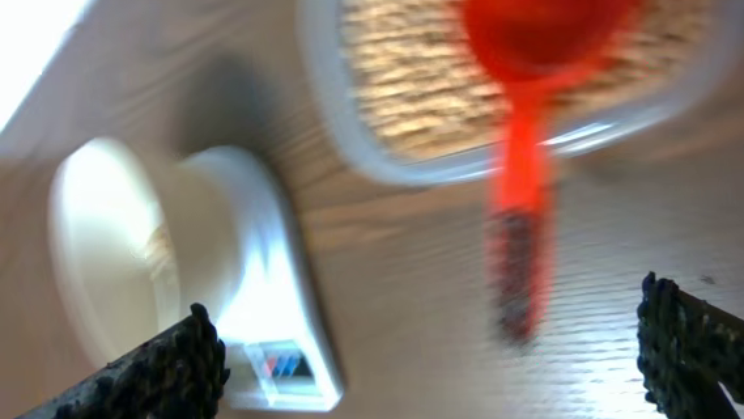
How much does the wrist need to advance for the fingertips to be even with the red scoop near x=543, y=20?
A. 3.8 inches B. 6.2 inches
Answer:
A
how far do the fingers have to go forward to get to the bowl near x=98, y=244
A. 2.1 inches B. 4.3 inches C. 8.8 inches D. 1.1 inches
Answer:
C
So if I just push forward from here, do I pass within 1 inch of the red scoop near x=543, y=20?
A. Yes B. No
Answer:
B
